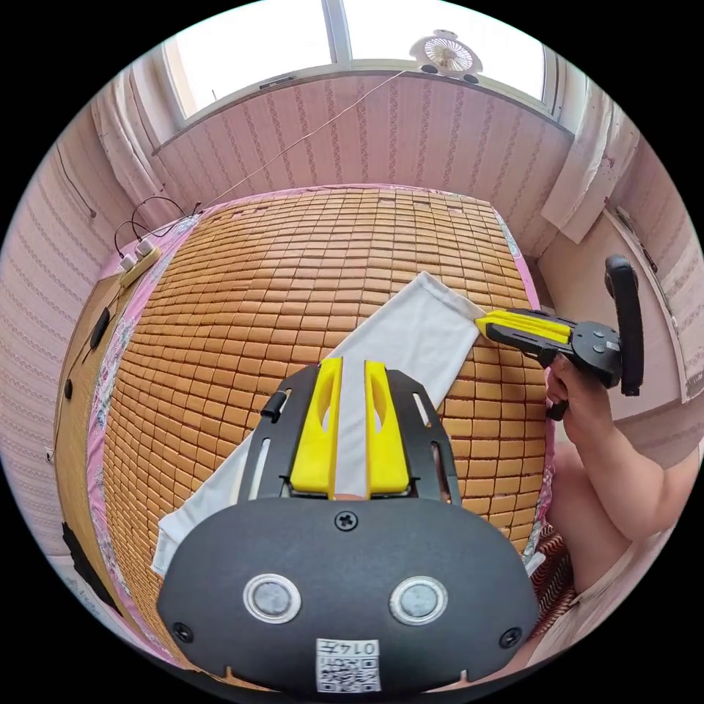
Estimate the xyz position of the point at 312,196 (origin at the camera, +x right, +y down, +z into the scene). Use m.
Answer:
(-0.121, -0.471, 0.486)

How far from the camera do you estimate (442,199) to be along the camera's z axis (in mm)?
457

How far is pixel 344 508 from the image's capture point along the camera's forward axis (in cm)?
4.9

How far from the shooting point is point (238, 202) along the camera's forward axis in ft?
1.775

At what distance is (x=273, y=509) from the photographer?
0.154 ft

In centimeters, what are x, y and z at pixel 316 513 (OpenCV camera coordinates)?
(-1.0, 4.3, 4.7)

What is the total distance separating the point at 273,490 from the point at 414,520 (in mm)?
44

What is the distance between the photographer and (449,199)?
0.456 m

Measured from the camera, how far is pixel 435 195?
0.465m

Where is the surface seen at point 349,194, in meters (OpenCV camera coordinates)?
(-0.014, -0.465, 0.477)

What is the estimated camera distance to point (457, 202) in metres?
0.448

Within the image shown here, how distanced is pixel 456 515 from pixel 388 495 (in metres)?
0.023

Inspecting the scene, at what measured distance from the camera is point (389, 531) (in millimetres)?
43

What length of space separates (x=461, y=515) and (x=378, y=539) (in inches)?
1.00

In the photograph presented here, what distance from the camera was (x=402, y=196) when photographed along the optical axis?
45.9 cm
